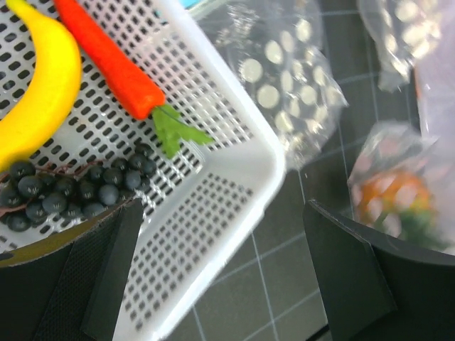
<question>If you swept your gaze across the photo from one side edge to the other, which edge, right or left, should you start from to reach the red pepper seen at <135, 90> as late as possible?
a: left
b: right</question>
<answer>b: right</answer>
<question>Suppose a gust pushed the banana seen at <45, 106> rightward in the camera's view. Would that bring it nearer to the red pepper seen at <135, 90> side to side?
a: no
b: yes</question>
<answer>b: yes</answer>
